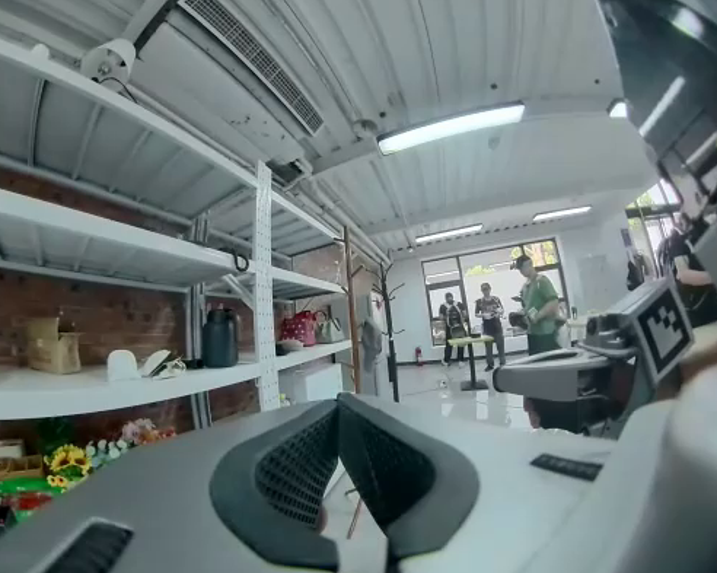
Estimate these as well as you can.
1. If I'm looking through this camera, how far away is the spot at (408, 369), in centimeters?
466.1 cm.
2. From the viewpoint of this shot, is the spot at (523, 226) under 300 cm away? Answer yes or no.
No.
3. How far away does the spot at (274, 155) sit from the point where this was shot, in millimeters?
1533 mm.
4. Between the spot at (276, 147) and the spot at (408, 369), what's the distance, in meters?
4.656 m.
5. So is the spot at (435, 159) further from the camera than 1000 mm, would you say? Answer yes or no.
Yes.
